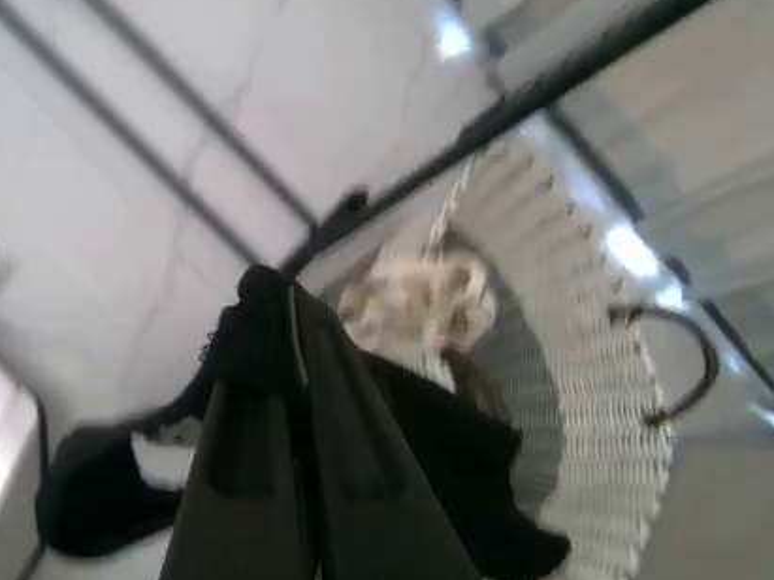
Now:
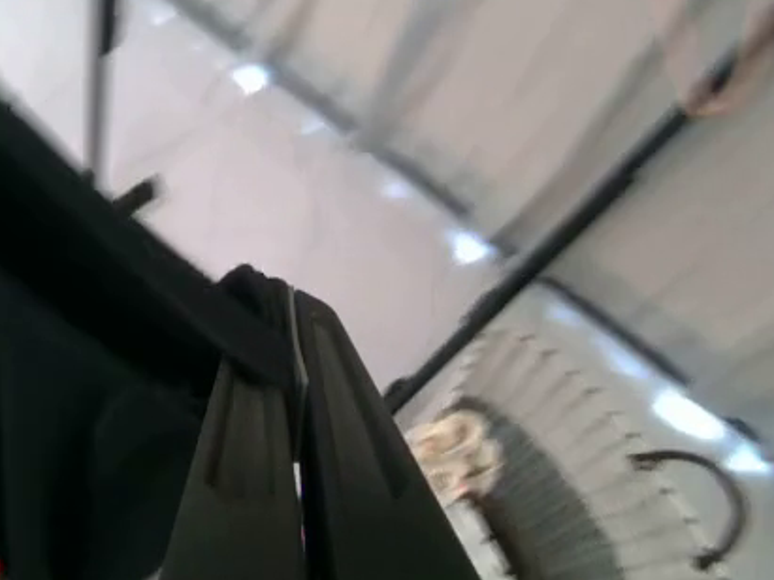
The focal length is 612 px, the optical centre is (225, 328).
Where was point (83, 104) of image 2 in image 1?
out of view
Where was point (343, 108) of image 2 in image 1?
out of view
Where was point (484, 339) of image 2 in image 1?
[481, 161]
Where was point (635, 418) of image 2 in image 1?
[583, 251]
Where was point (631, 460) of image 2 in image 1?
[609, 312]
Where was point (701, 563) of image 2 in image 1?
[649, 420]
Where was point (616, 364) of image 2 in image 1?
[579, 191]
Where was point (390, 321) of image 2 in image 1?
[356, 119]
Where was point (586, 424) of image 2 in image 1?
[569, 267]
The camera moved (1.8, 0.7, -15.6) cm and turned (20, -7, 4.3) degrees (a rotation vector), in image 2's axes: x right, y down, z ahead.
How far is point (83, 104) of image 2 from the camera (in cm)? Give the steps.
Same point in image 1: out of view, so can't triangulate
Depth ≈ 154.5 cm
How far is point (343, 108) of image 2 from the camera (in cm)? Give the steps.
Same point in image 1: out of view, so can't triangulate
Depth ≈ 168.3 cm
